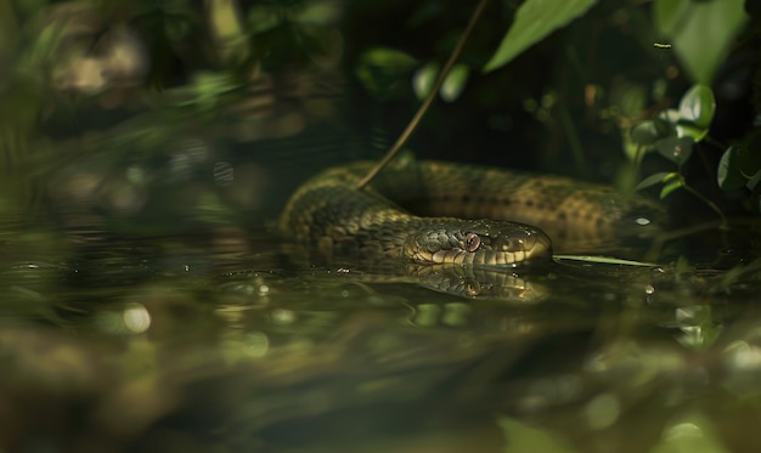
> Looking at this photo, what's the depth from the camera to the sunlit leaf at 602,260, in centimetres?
34.6
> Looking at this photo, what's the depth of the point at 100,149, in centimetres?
51.7
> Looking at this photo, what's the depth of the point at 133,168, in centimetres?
50.9
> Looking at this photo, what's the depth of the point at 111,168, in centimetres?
50.7
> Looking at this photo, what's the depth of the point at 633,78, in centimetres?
49.5
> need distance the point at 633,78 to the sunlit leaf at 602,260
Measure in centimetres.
16.5
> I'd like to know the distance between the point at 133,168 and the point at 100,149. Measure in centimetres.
1.8
